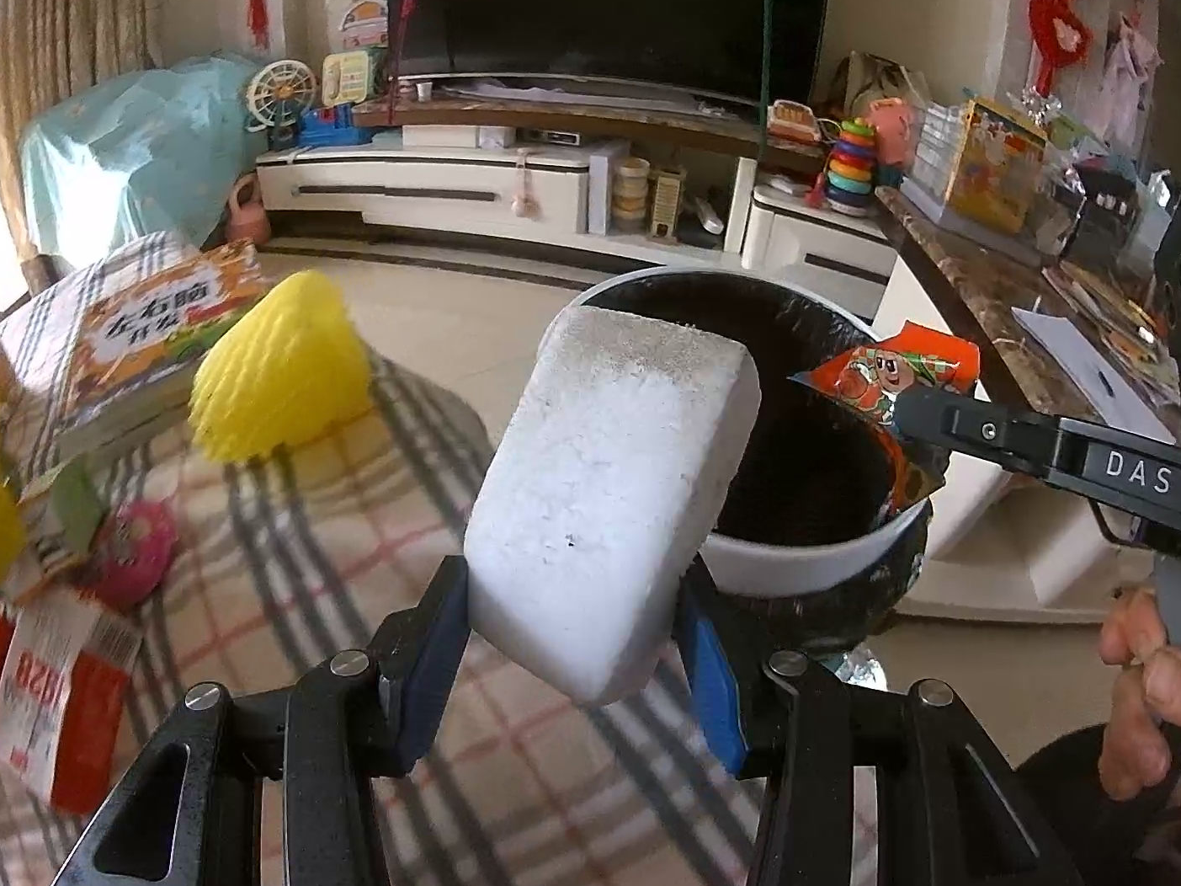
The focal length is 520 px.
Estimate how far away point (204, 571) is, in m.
0.164
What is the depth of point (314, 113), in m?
1.313
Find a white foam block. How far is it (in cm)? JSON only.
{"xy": [617, 460], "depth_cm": 9.9}
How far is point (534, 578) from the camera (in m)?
0.100
